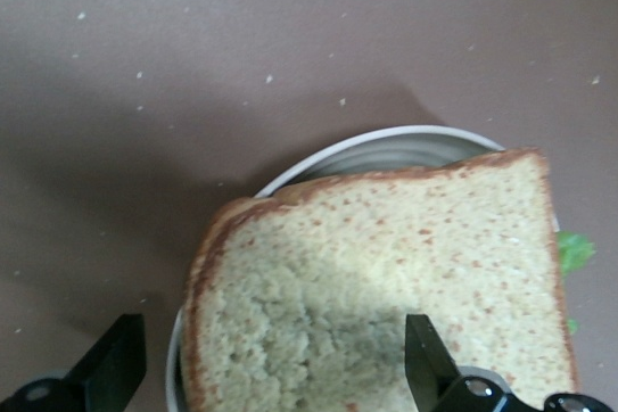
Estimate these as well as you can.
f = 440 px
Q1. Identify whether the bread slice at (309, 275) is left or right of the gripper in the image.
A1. From what I can see, right.

